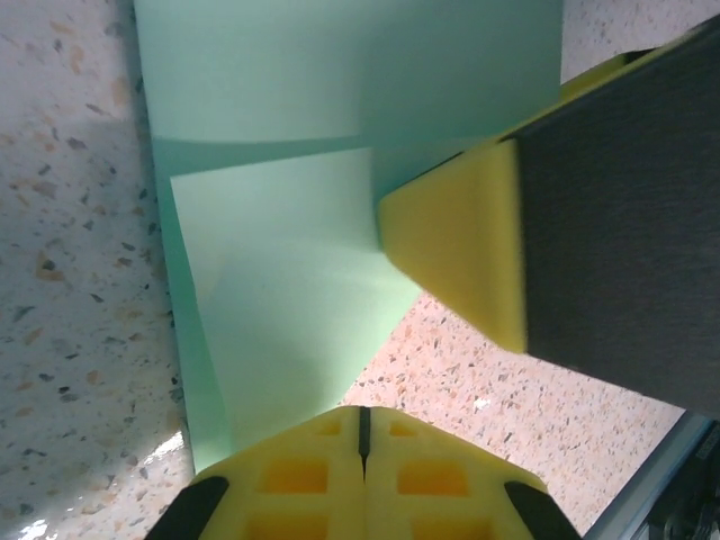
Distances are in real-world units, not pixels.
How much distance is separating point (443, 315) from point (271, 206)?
0.077m

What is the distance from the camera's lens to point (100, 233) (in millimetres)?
86

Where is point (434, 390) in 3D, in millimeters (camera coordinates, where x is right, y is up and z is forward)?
(26, -42, 150)

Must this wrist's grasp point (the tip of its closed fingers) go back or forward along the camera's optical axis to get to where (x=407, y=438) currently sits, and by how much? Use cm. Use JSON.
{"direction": "back", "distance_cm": 1.8}

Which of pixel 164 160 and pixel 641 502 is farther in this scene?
pixel 641 502

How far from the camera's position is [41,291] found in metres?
0.081

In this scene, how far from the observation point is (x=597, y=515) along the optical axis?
24.6cm

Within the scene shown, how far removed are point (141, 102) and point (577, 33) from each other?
0.556 ft

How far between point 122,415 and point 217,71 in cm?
7.5

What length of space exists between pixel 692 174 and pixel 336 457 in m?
0.062

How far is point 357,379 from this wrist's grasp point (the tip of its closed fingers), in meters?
0.036

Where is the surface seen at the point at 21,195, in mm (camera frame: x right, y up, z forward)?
(-61, 13, 78)

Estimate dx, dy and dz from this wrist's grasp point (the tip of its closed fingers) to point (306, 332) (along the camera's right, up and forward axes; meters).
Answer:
(-0.014, 0.019, 0.013)

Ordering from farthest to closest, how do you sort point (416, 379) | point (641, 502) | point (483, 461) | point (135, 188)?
point (641, 502) → point (416, 379) → point (135, 188) → point (483, 461)

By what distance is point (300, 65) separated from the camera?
0.316 feet

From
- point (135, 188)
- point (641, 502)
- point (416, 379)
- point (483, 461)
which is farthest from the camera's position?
point (641, 502)

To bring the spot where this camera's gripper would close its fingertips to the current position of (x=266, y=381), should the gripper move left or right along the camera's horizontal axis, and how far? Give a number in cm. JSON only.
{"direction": "left", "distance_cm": 2.4}

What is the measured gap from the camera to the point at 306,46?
0.317 ft

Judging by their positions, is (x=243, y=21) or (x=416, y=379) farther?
(x=416, y=379)

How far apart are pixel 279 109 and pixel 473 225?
0.168 feet

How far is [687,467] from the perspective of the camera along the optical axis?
0.324 meters

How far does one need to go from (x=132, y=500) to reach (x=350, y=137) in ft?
0.312

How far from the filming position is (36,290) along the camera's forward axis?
8.1cm

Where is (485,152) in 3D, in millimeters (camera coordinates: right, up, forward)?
(19, 18, 66)

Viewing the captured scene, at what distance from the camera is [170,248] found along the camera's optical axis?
0.092 meters

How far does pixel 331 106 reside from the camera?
0.100 meters

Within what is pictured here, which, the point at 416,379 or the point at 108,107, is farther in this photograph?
the point at 416,379
